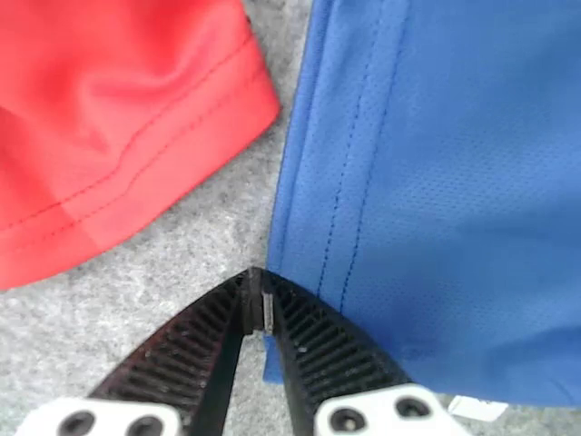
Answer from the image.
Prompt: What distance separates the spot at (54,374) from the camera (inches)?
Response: 5.3 inches

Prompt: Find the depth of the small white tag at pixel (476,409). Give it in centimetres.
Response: 13.7 centimetres

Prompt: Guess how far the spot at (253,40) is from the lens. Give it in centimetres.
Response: 10.1 centimetres

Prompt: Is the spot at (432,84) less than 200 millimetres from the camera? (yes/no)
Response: yes

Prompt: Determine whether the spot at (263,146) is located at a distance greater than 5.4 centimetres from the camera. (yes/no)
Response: yes

